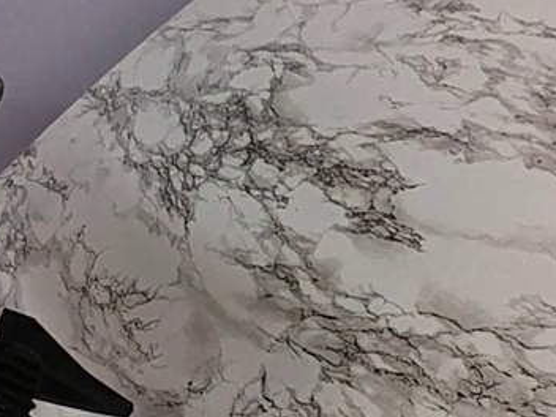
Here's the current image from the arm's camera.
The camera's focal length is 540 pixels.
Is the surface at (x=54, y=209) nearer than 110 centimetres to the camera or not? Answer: yes
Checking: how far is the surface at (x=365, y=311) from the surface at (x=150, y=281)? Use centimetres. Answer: ~18.9 centimetres
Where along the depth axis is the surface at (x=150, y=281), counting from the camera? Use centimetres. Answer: 44.4 centimetres from the camera.
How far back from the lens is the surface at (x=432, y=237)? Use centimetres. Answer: It's 36.4 centimetres away.
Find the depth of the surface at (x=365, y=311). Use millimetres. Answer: 350 millimetres, roughly.
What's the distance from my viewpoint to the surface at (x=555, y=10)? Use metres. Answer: That's 0.451 metres.
